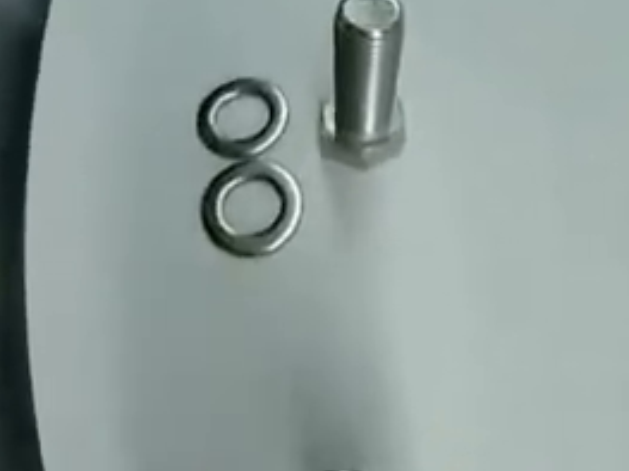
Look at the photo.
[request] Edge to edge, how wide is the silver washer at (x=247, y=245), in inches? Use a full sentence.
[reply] A grasp on the silver washer at (x=247, y=245) requires a jaw opening of about 1.4 in.
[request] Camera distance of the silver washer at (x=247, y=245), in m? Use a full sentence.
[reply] In this image, the depth of the silver washer at (x=247, y=245) is roughly 0.175 m.
